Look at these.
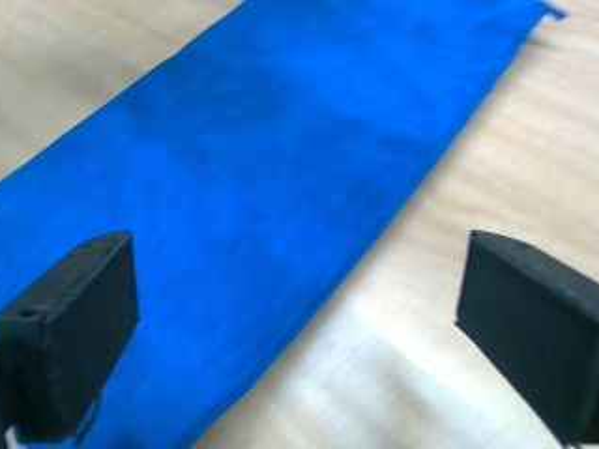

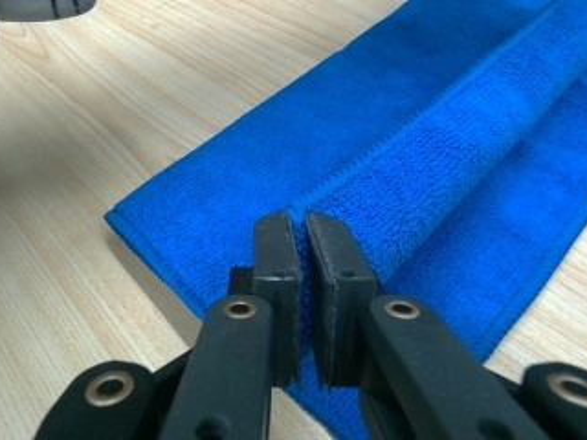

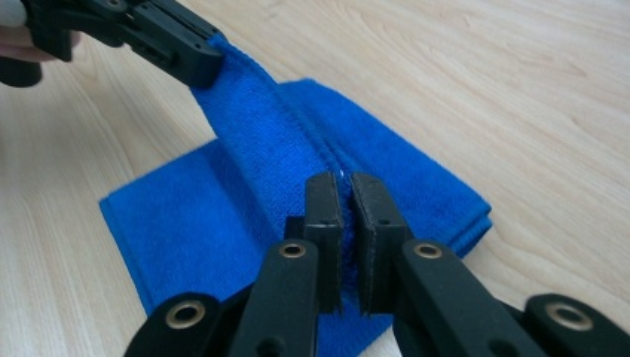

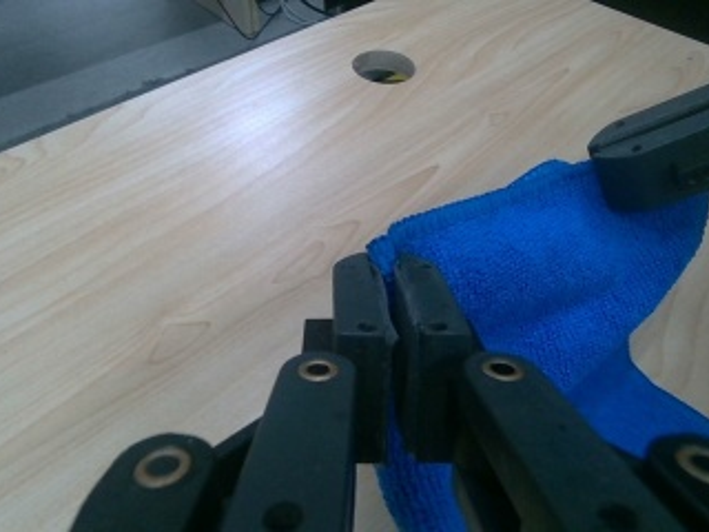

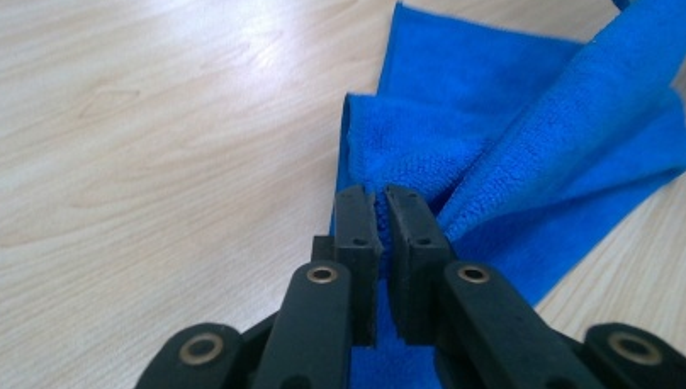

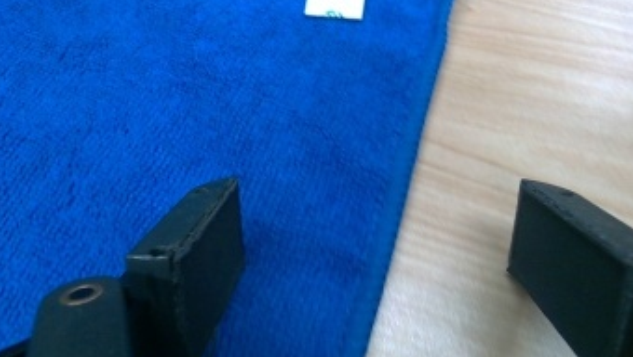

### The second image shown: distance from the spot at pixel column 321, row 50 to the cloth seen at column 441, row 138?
Straight line: 13.1 centimeters.

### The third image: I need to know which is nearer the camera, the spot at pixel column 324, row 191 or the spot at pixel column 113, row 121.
The nearer one is the spot at pixel column 324, row 191.

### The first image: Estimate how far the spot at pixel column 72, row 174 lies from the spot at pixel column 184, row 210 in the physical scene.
Best guess: 6.1 centimeters.

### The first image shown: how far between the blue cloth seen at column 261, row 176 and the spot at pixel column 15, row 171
That's roughly 11.8 centimeters.

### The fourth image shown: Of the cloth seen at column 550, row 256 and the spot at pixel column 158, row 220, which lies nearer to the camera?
The cloth seen at column 550, row 256, I think.

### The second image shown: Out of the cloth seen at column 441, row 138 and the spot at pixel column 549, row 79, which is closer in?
The cloth seen at column 441, row 138 is closest.

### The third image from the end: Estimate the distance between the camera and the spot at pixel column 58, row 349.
I'd say 20.8 centimeters.

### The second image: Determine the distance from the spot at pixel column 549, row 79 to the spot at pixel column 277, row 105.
My estimate is 12.6 centimeters.

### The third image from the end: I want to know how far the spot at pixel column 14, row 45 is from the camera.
Roughly 140.5 centimeters from the viewpoint.

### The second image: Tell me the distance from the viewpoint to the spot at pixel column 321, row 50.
Approximately 25.1 centimeters.

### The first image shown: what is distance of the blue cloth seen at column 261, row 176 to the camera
I'd say 18.4 centimeters.

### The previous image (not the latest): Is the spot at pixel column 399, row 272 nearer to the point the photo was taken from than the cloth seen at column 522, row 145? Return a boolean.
true

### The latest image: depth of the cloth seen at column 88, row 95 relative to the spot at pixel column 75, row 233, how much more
Around 2.3 centimeters, I think.

